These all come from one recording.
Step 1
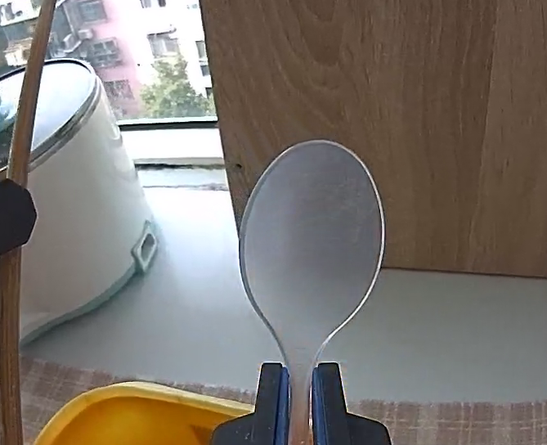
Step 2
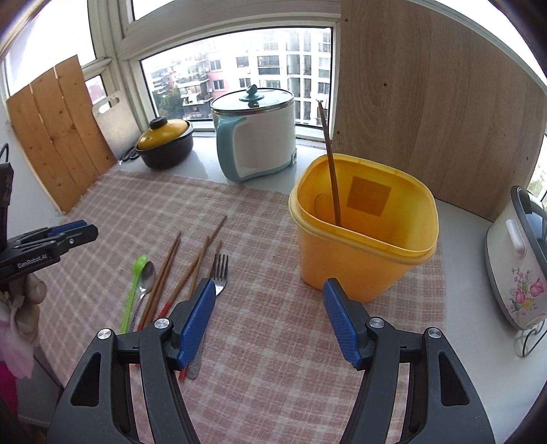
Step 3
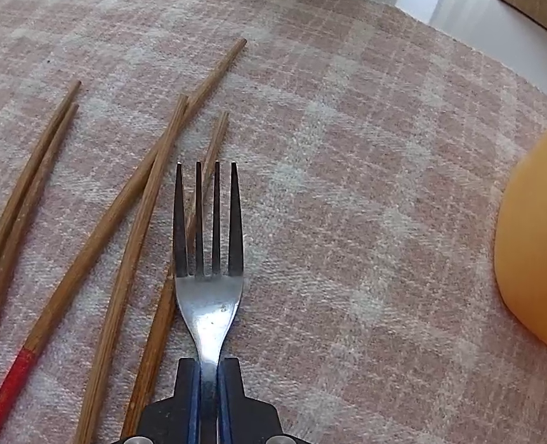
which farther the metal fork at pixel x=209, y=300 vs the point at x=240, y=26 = The point at x=240, y=26
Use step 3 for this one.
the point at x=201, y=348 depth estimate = 0.12 metres
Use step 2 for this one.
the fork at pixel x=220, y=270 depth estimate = 0.29 metres
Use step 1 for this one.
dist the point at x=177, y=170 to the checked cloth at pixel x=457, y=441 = 0.35 metres
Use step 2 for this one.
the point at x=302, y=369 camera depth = 0.20 metres
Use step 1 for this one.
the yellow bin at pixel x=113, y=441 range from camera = 0.18 metres
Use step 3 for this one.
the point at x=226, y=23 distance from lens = 0.20 metres
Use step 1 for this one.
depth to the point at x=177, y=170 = 0.49 metres
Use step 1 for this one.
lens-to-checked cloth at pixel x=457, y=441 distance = 0.27 metres
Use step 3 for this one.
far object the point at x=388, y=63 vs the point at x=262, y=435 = The point at x=388, y=63
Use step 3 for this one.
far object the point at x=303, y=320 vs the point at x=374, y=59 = The point at x=374, y=59
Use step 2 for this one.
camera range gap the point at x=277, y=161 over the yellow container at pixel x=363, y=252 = 0.25 metres
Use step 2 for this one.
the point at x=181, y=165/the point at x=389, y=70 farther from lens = The point at x=181, y=165
